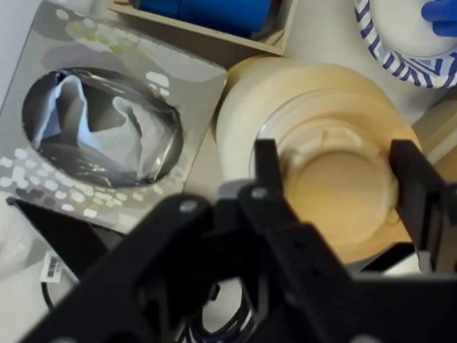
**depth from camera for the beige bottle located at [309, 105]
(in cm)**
roughly 17.9 centimeters

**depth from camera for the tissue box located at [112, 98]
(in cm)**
roughly 25.6 centimeters

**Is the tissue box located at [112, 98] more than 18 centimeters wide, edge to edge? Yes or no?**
no

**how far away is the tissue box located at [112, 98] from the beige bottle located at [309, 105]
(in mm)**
roughly 124 millimeters

